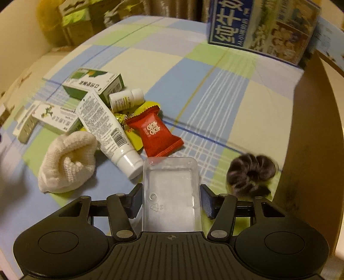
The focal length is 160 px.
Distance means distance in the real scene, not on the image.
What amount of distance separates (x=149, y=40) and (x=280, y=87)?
1.119 ft

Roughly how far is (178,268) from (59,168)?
0.160 meters

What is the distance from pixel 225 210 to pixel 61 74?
17.45 inches

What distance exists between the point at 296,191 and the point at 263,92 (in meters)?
0.208

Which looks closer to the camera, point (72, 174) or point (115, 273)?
point (115, 273)

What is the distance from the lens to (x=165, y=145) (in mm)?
195

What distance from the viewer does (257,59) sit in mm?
319

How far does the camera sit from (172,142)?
196mm

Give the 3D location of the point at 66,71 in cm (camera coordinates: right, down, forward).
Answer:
(-26.5, -19.6, 31.1)

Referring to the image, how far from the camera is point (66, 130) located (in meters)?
0.193

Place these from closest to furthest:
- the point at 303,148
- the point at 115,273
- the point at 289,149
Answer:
1. the point at 115,273
2. the point at 303,148
3. the point at 289,149

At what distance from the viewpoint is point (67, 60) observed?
1.116 ft

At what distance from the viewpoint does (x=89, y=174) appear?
0.177 meters

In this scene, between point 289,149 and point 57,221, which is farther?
point 289,149

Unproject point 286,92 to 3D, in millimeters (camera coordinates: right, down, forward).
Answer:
(246, -121, 264)

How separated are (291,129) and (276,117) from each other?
34 millimetres

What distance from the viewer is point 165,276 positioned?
37mm

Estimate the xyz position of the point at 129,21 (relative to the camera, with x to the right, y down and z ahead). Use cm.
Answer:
(-15.8, -48.3, 45.6)

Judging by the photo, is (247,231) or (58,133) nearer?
(247,231)

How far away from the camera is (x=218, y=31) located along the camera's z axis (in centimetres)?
30.6

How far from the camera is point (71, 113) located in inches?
8.23

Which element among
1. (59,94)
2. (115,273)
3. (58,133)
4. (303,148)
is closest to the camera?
(115,273)

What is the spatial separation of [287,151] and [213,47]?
29.9cm
